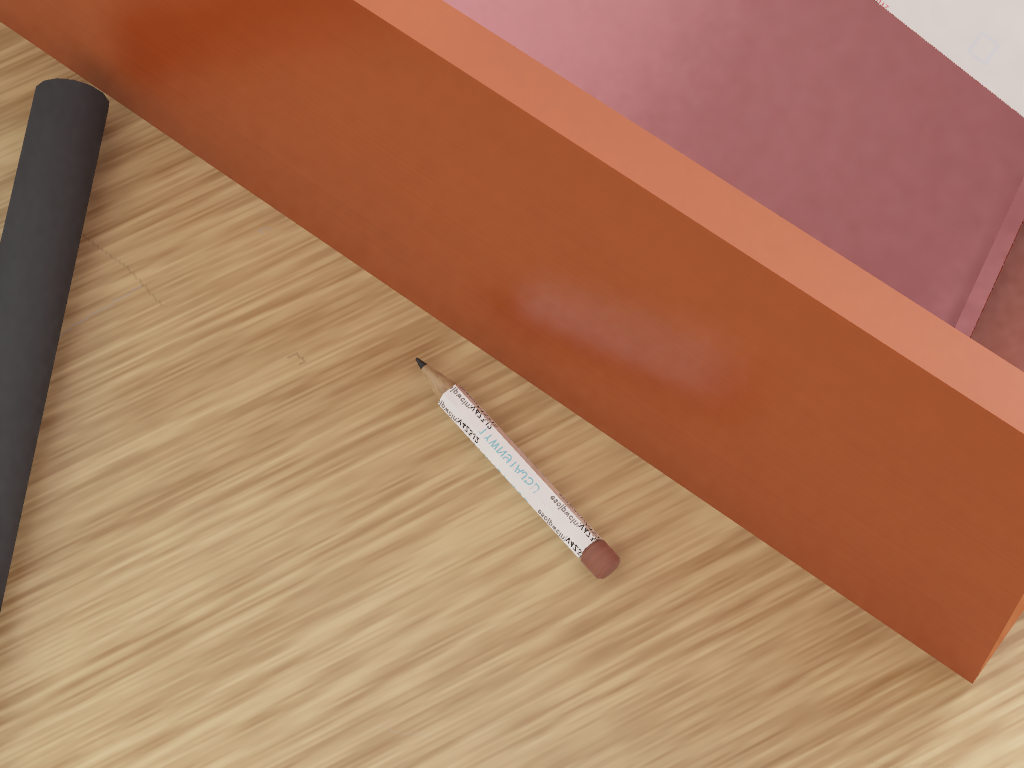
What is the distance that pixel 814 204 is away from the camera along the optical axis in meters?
0.798

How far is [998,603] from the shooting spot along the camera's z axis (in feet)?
2.222

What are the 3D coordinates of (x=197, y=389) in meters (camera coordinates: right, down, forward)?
(-0.101, 0.002, 0.779)

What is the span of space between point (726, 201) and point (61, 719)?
10.63 inches

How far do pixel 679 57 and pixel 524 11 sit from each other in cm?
5.5

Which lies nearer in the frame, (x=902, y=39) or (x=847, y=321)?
(x=847, y=321)

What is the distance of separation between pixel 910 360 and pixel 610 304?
0.383 ft

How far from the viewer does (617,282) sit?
0.672 metres

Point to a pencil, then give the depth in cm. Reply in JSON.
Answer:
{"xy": [522, 474], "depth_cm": 75.7}

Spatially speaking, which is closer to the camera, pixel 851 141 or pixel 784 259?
pixel 784 259

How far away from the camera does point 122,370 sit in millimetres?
782

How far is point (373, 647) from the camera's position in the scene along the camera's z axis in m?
0.744

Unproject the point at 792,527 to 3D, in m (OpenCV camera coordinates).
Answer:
(0.084, 0.043, 0.732)

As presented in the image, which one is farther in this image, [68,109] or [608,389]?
[68,109]

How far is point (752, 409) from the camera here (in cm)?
68.1

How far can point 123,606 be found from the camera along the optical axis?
2.460 feet

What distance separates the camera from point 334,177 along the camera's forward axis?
0.748 m

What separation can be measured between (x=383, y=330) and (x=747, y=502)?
0.439 ft
